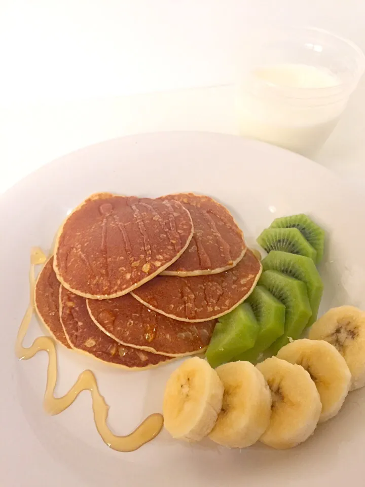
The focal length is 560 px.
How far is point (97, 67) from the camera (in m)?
0.393
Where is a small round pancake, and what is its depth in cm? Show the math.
Location: (119, 243)
Edges: (54, 268), (190, 217)
Size in the image = sqrt((190 - 54)^2 + (268 - 217)^2) = 145 px
Real size ≈ 7.6 cm
Distance from the camera = focal length * real size / size in the image = 560 * 7.6 / 145 = 29.4 cm
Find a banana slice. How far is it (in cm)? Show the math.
Location: (289, 403)
Edges: (285, 360), (293, 446)
Size in the image = sqrt((293 - 285)^2 + (446 - 360)^2) = 86 px
Real size ≈ 3.6 cm
Distance from the camera = focal length * real size / size in the image = 560 * 3.6 / 86 = 23.4 cm
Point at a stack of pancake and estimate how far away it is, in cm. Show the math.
Location: (144, 278)
Edges: (36, 305), (249, 250)
Size in the image = sqrt((249 - 36)^2 + (305 - 250)^2) = 220 px
Real size ≈ 11.3 cm
Distance from the camera = focal length * real size / size in the image = 560 * 11.3 / 220 = 28.8 cm
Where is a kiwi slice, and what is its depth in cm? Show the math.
Location: (291, 303)
Edges: (282, 272), (294, 339)
Size in the image = sqrt((294 - 282)^2 + (339 - 272)^2) = 68 px
Real size ≈ 3.4 cm
Distance from the camera = focal length * real size / size in the image = 560 * 3.4 / 68 = 28.0 cm
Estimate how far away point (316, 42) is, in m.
0.360
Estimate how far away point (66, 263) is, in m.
0.295
